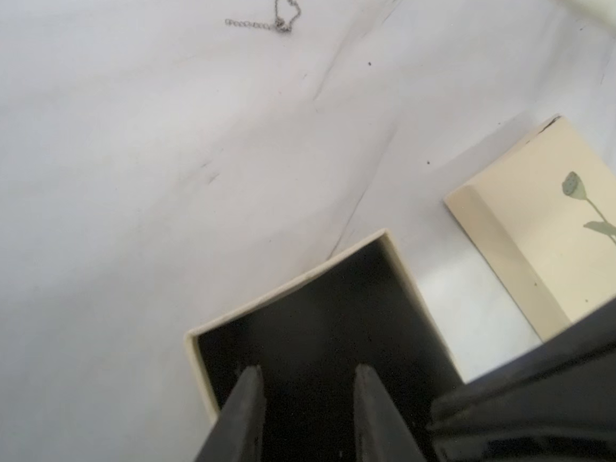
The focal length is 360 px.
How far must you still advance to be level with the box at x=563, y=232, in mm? 86 millimeters.
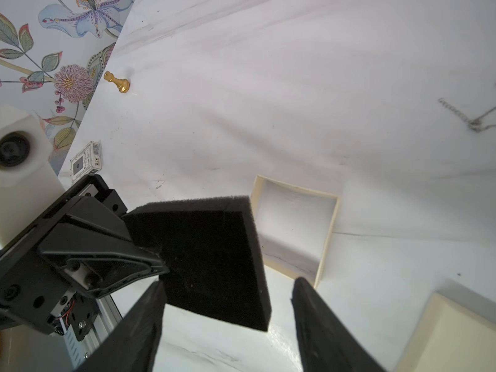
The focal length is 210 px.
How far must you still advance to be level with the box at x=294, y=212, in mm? 136 millimeters.
